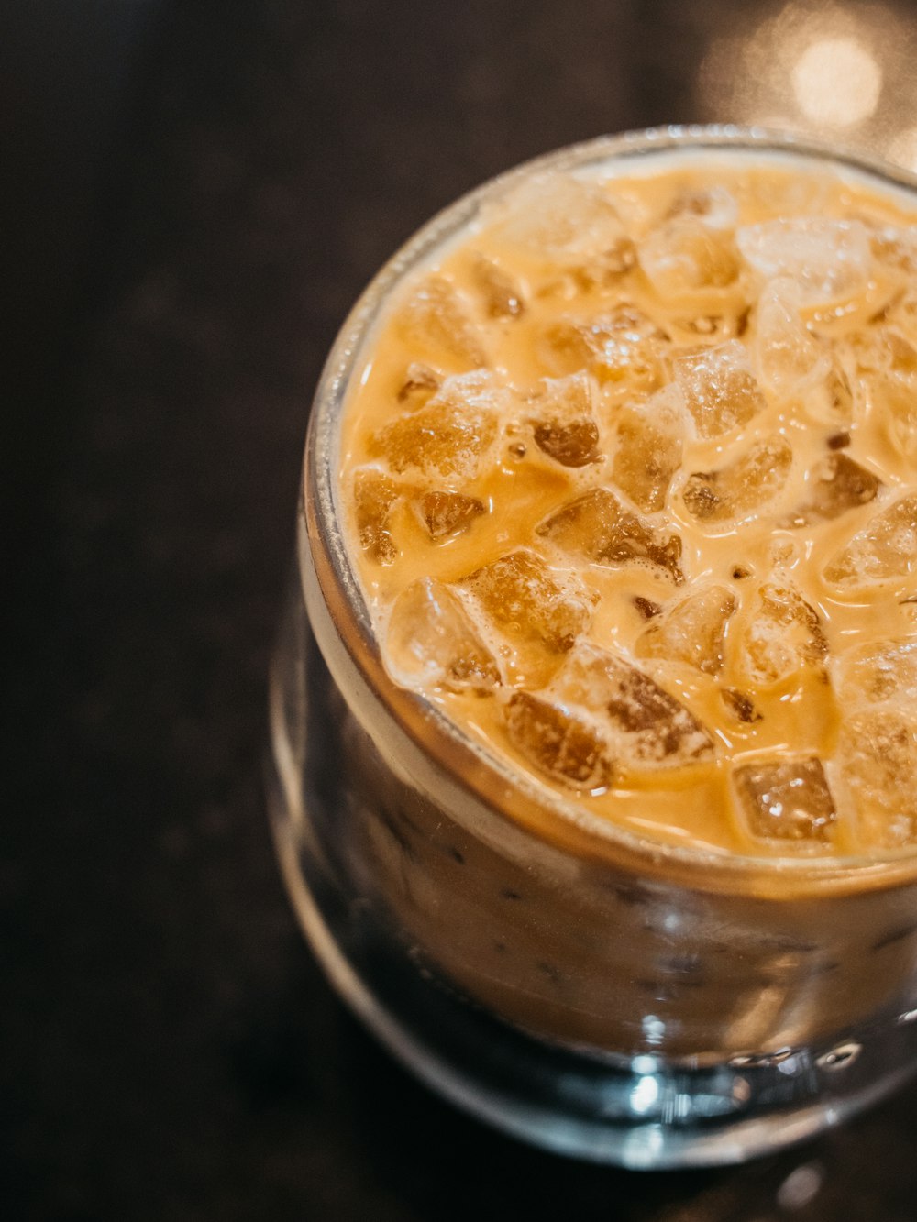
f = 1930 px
> The spot at pixel (817, 254) vs the ice cube @ (631, 710): is the first one farther from the camera? Yes or no?
Yes
> Kindly provide the distance between the ice cube @ (631, 710) and the spot at pixel (371, 637). Roughly is fine. Tell me briefly.
Estimated: 28 mm.
> Estimate depth: the spot at pixel (371, 637). Roughly is fine. Tell me briefly.
Around 200 mm.
